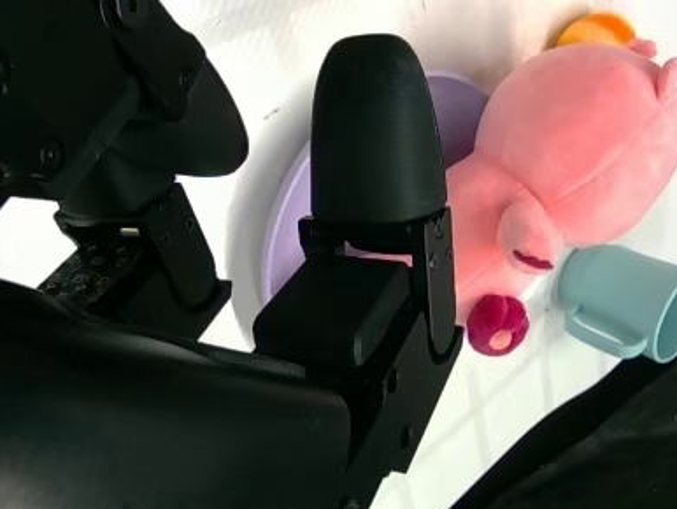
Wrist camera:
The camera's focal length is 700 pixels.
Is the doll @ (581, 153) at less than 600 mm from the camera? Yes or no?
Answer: yes
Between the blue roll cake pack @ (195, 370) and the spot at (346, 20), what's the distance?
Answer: No blue roll cake pack in view, so I can't say.
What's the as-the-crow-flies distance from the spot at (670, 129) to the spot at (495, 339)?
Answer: About 134 mm.
